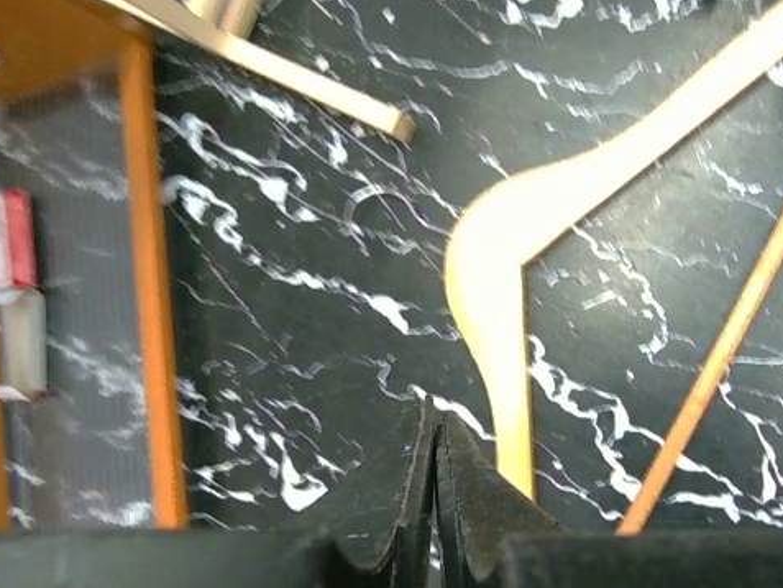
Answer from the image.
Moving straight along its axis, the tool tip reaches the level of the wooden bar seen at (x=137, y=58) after 0.316m.
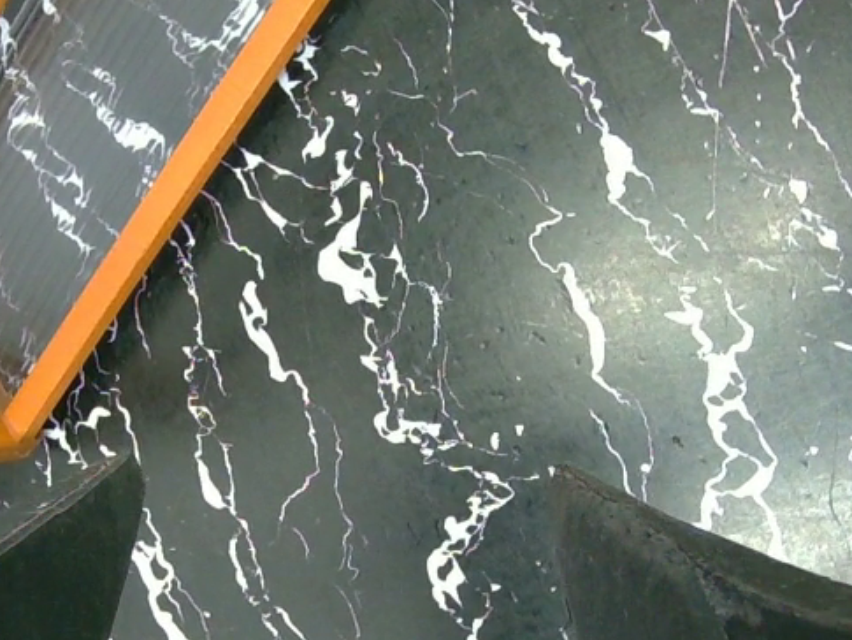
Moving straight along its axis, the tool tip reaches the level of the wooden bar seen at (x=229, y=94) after 0.229m.
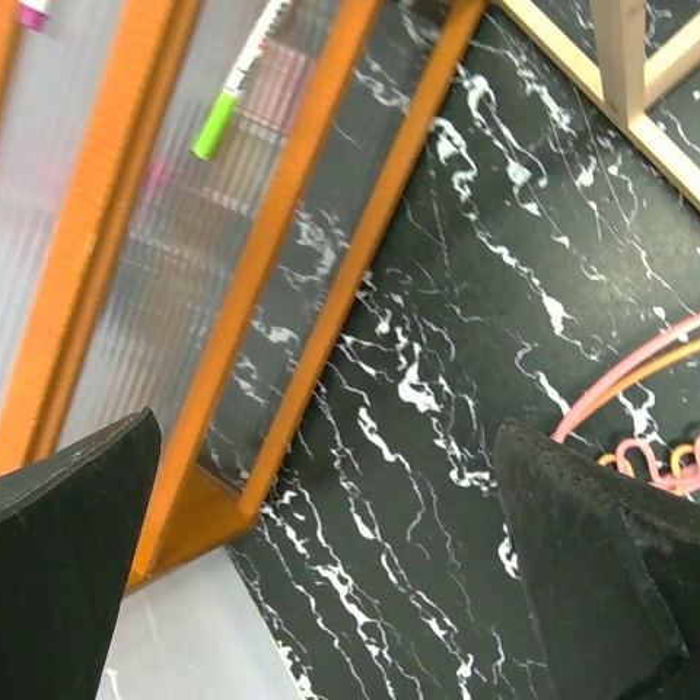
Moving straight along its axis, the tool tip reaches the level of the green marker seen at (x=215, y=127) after 0.257m.
